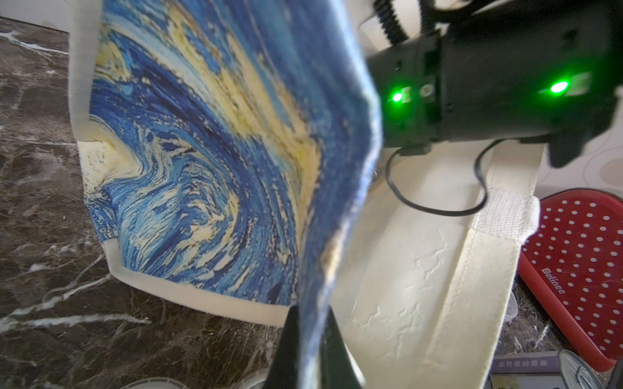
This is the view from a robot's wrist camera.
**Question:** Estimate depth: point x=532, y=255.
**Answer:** I'd say 16.9 inches.

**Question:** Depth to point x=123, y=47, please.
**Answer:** Looks like 3.2 inches.

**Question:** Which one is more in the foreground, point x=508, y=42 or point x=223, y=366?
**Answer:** It's point x=508, y=42.

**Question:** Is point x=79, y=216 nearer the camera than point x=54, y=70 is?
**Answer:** Yes.

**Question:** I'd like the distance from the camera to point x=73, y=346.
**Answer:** About 6.6 inches from the camera.

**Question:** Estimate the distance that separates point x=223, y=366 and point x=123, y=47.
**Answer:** 8.9 inches

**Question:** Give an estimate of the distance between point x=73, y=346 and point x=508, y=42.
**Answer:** Around 12.4 inches.

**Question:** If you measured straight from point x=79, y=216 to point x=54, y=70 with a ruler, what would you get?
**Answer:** roughly 8.8 inches

